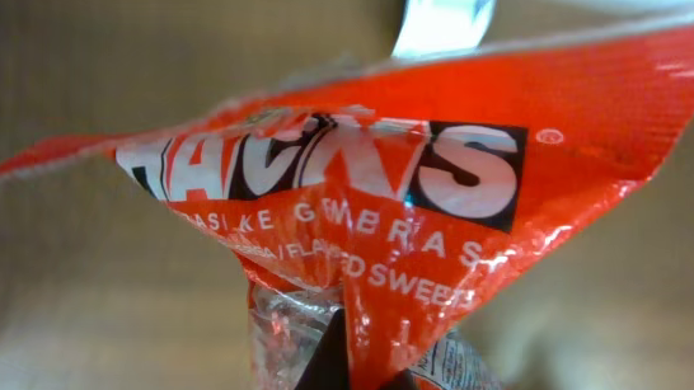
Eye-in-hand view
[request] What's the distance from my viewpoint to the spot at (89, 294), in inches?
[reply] 16.4 in.
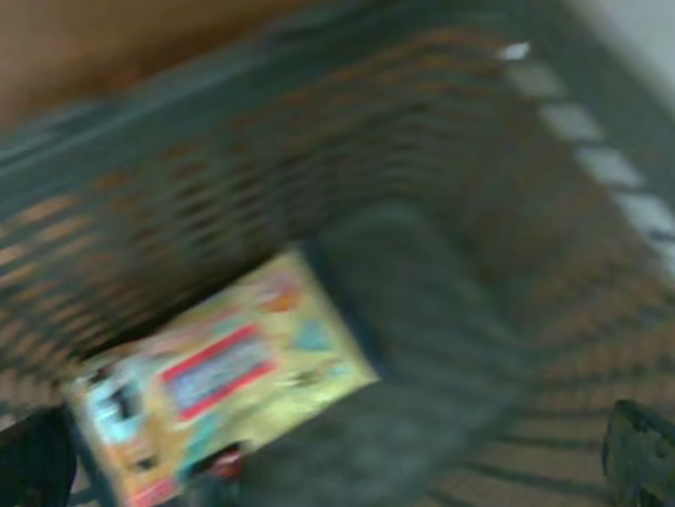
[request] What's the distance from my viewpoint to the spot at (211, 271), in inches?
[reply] 17.4 in.
